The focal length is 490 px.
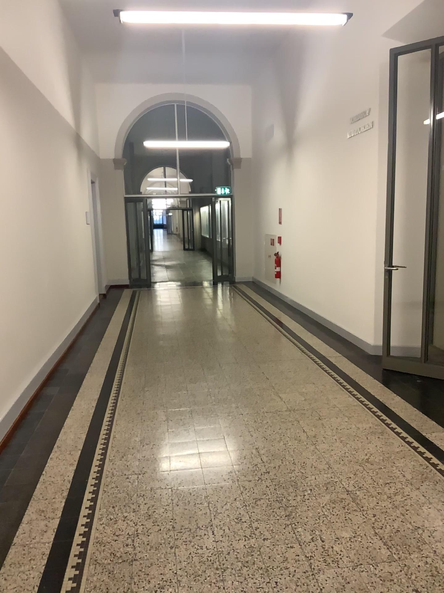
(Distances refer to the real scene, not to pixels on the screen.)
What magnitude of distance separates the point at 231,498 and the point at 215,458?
475 millimetres

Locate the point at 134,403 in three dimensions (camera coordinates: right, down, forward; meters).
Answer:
(-0.74, 0.97, 4.22)

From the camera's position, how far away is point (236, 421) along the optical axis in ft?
12.5

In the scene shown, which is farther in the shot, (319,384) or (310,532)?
(319,384)

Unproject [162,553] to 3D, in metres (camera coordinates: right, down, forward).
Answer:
(-0.28, 1.25, 2.34)

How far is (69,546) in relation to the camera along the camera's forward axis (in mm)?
2400

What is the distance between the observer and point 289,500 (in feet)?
9.00

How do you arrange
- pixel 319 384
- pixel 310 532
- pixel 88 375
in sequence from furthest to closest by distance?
pixel 88 375 > pixel 319 384 > pixel 310 532

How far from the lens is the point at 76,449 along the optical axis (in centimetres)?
340

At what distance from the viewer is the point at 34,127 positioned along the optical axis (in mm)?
4730

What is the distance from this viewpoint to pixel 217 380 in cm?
479

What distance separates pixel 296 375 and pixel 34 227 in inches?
114

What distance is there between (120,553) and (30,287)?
2.74 m

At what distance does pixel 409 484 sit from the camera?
2.88 metres

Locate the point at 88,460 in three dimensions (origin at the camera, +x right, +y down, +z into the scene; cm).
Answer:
(-87, 112, 324)

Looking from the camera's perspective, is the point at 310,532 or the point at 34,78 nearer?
the point at 310,532

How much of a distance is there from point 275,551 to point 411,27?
461 centimetres

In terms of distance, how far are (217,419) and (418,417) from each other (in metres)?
1.54

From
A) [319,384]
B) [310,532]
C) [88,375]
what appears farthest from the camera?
[88,375]

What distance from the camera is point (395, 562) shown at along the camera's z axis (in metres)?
2.25

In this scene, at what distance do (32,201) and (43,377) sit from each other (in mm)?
1678

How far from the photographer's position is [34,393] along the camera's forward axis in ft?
14.4
